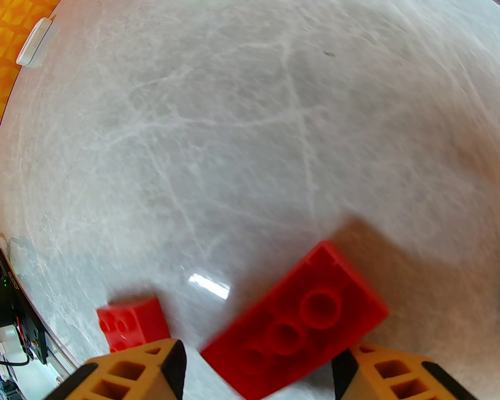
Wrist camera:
* **gripper lateral delta to the smaller red brick at (131, 324):** Left 5.9 cm.
* **wrist-cam gripper alignment to the tilted red brick at (297, 324):** Right 1.2 cm; up 2.0 cm.
* **the smaller red brick at (131, 324) camera depth:** 10.5 cm.
